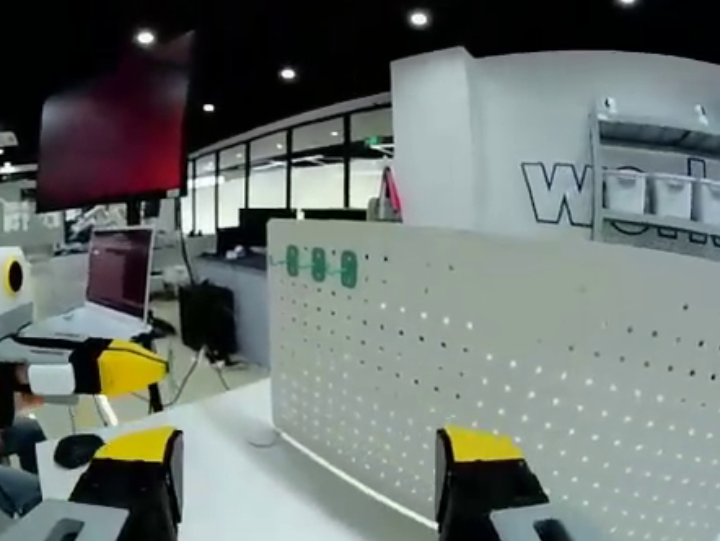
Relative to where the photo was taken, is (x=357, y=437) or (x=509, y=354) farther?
(x=357, y=437)

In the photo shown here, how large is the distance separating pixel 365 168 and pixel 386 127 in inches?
21.51

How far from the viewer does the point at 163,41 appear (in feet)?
1.688

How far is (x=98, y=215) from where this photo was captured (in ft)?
11.280

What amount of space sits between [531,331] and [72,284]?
166.17 inches

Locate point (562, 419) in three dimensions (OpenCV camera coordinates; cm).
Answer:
(19.2, 13.4, 25.6)

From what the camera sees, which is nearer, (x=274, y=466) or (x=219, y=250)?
(x=274, y=466)

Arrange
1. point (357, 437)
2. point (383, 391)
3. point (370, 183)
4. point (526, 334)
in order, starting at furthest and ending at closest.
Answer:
1. point (370, 183)
2. point (357, 437)
3. point (383, 391)
4. point (526, 334)

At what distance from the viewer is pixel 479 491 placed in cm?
6.9

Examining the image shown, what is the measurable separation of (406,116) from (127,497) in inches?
117.08

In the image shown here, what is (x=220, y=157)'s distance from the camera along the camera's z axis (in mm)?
5291

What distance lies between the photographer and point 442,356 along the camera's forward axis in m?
0.338

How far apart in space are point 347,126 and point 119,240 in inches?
145.15

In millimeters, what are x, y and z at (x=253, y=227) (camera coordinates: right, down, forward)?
(-944, -389, 2950)

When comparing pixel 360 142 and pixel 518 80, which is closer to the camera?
pixel 518 80

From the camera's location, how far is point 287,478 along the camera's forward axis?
0.438 metres

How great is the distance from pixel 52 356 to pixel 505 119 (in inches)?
115.42

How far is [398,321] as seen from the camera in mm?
370

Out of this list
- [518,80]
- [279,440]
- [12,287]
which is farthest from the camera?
[518,80]

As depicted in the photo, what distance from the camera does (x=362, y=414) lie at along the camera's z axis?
16.39 inches

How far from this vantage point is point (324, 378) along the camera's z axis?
0.455m

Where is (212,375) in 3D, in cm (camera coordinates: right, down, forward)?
(-105.3, 77.3, 225.5)

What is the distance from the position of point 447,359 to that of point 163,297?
15.338ft
